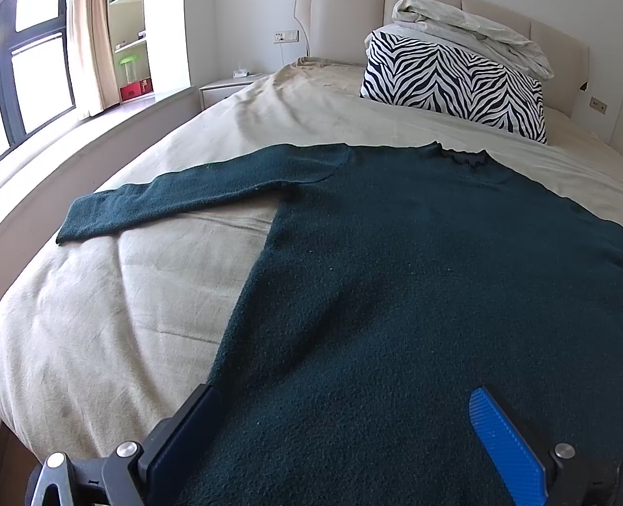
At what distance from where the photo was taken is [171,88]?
1503 mm

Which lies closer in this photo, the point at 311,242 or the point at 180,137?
the point at 311,242

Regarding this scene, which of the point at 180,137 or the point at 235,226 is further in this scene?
the point at 180,137

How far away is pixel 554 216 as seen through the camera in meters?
0.321

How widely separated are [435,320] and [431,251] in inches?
3.32

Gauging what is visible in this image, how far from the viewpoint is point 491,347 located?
0.182m

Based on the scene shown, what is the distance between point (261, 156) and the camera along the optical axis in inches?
15.63

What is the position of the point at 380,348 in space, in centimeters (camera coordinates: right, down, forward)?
(4.5, 6.2, 18.8)

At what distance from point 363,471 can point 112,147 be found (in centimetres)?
143.2

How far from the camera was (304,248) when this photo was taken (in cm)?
26.4

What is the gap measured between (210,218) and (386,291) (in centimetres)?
19.3

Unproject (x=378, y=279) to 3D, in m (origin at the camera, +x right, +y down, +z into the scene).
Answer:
(0.054, 0.021, 0.238)

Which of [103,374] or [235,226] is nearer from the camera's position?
[103,374]

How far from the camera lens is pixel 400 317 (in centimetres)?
20.9

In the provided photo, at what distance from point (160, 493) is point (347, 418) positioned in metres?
0.118

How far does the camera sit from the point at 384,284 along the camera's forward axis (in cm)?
23.4

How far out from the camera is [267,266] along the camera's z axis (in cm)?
24.4
